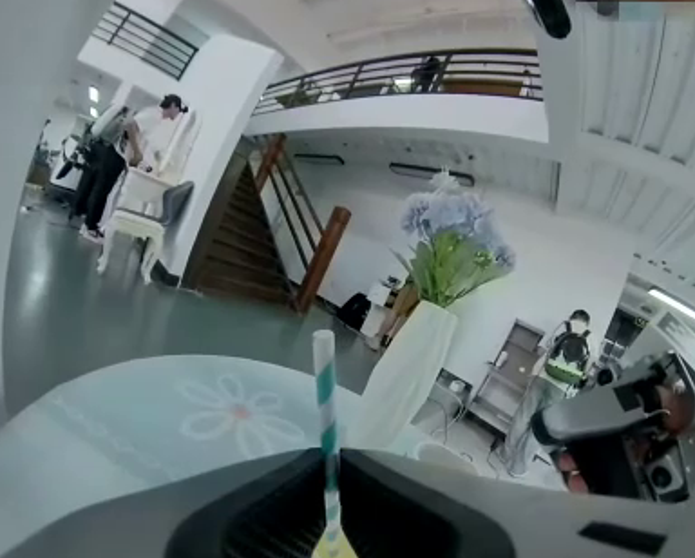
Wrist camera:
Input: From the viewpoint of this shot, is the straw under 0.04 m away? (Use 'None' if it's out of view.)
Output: no
